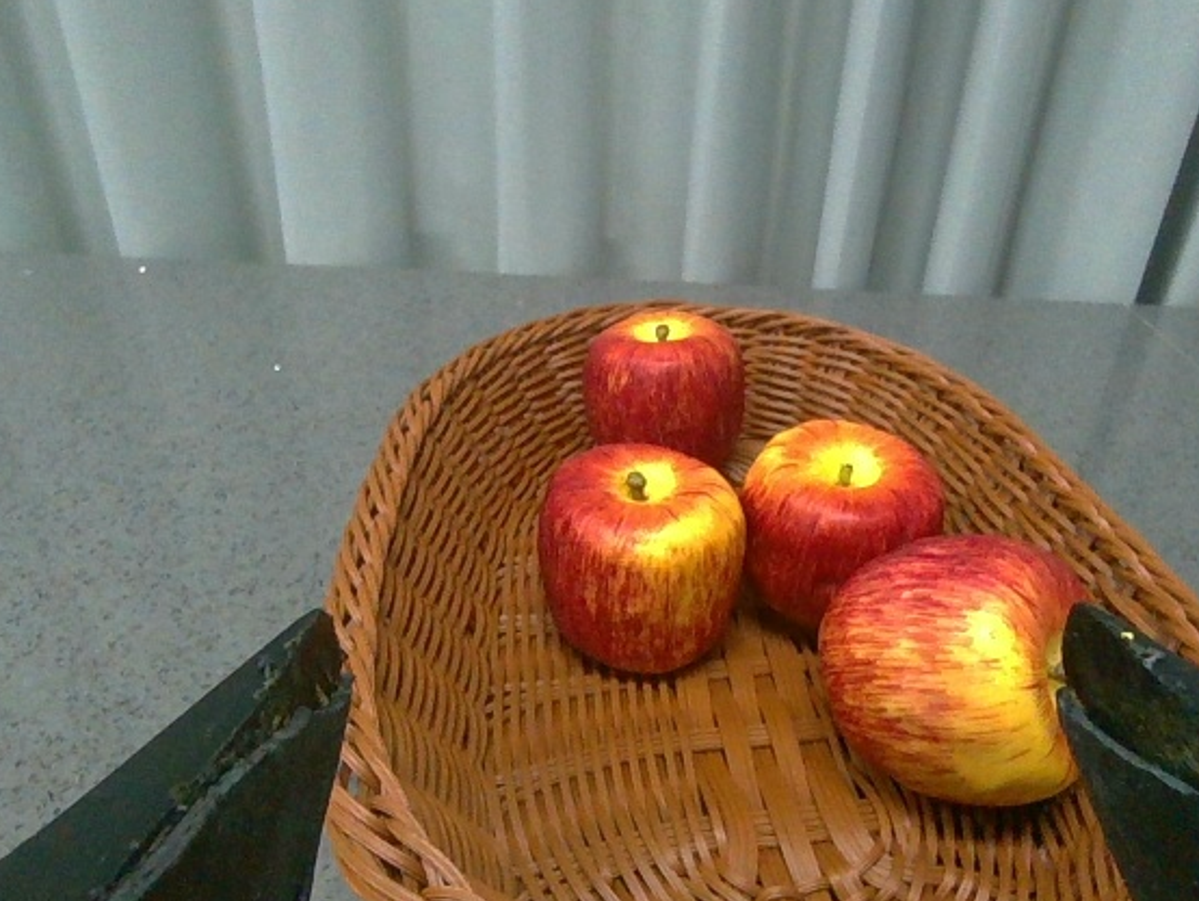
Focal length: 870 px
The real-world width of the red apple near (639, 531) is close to 6 centimetres.
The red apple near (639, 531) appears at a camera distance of 26 centimetres.
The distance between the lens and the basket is 25 centimetres.
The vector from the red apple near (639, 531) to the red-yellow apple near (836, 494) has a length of 6 centimetres.
